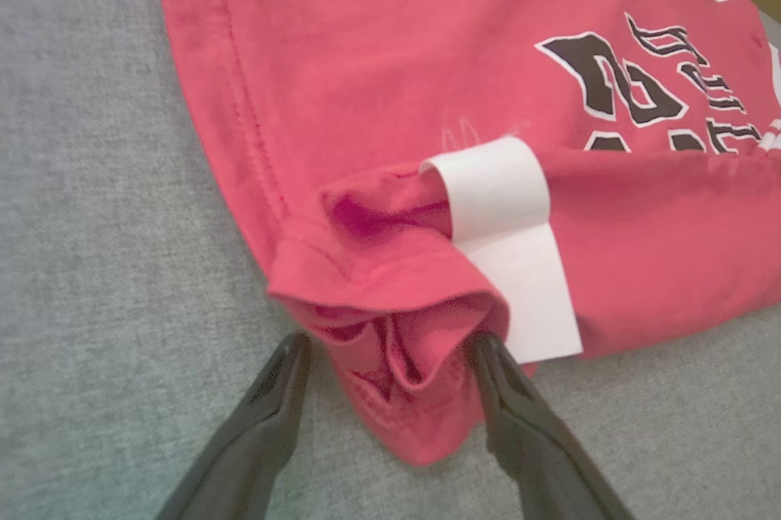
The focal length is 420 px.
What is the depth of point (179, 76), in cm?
10.5
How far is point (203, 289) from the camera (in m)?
0.10
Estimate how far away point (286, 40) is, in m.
0.12
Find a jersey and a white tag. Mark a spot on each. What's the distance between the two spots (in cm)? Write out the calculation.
Jersey: pixel (349, 81), depth ≈ 12.7 cm
White tag: pixel (493, 175), depth ≈ 10.1 cm
Difference across the image ≈ 5.3 cm
Depth difference = 12.7 - 10.1 = 2.6 cm
Distance = sqrt(difference across the image^2 + depth difference^2) = sqrt(5.3^2 + 2.6^2) = 5.9 cm
